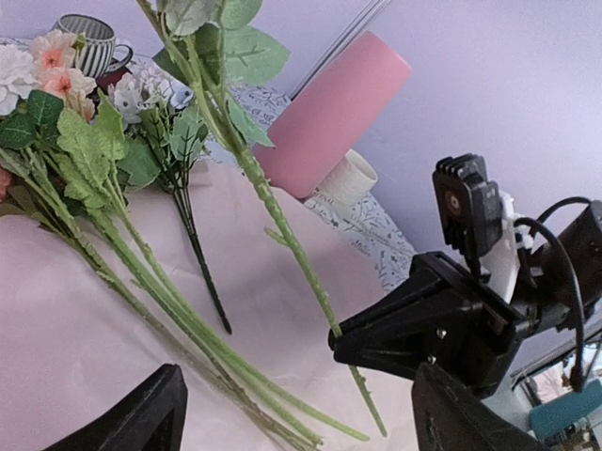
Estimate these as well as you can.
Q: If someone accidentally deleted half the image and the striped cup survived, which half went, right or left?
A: Right
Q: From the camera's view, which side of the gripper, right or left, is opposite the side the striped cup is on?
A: Right
